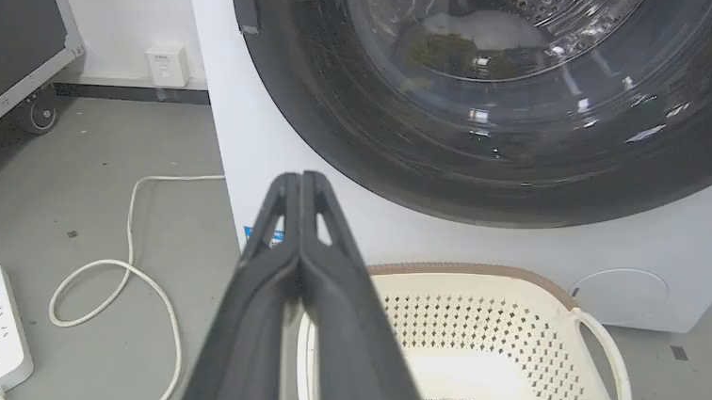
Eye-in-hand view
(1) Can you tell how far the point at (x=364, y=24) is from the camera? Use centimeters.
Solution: 43.7 cm
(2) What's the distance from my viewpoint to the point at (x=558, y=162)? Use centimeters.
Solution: 45.2 cm
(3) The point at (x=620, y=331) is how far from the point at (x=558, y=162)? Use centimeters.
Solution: 36.4 cm
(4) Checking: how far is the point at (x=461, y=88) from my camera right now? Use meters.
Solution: 0.482 m
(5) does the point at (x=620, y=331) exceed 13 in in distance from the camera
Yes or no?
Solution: Yes
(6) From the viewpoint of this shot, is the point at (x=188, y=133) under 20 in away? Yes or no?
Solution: No
